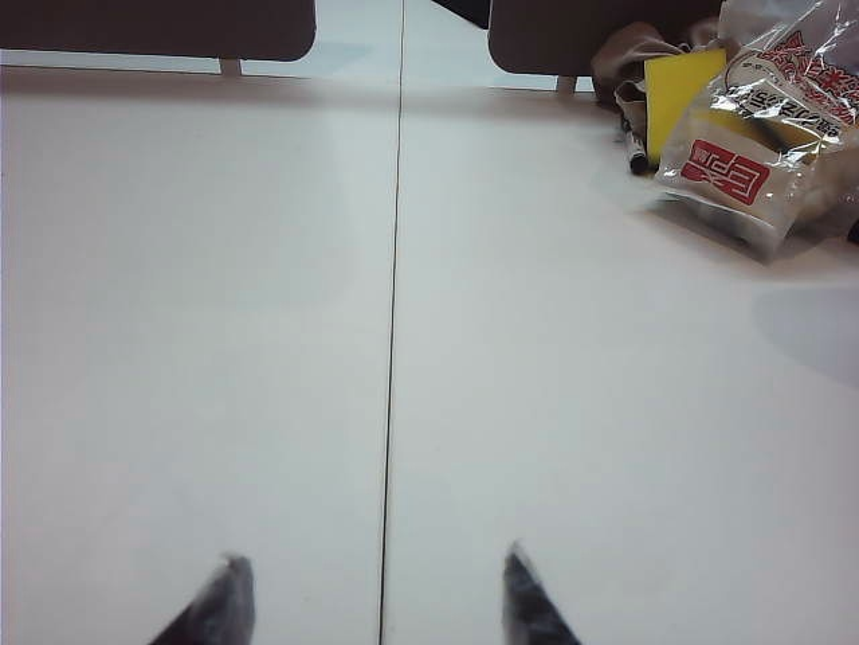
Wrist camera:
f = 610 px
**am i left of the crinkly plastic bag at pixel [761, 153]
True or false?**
True.

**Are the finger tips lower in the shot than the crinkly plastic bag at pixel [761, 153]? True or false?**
True.

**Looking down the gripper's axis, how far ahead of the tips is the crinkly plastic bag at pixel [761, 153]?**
37.1cm.

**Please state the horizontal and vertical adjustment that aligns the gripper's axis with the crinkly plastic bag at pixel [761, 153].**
22.9cm right; 4.4cm down.

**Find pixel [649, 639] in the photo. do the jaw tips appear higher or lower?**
Higher.

